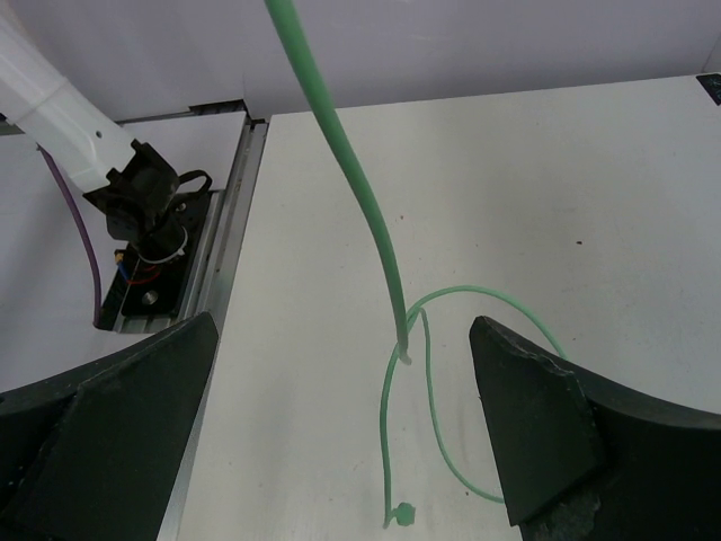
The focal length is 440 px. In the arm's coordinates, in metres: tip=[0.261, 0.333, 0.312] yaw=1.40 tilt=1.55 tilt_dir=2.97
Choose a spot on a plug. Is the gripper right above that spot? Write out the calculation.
Plug: at (400, 516)
Where the gripper would land: (382, 503)
Gap right in the picture ≈ 0.015 m
Gap up in the picture ≈ -0.011 m
Picture right, in the arm's axes = (cos(yaw), sin(yaw)) = (cos(1.40), sin(1.40)) = (0.170, 0.985)
Picture up, in the arm's axes = (-sin(yaw), cos(yaw)) = (-0.985, 0.170)
Move = gap right · picture right + gap up · picture up = 0.015 · (0.170, 0.985) + (-0.011) · (-0.985, 0.170) = (0.013, 0.013) m
Goal = tip + move = (0.261, 0.333) + (0.013, 0.013) = (0.274, 0.346) m
Length of the move = √(0.013² + 0.013²) = 0.018 m
Lined up (within 0.02 m)? 0.018 < 0.02, so yes
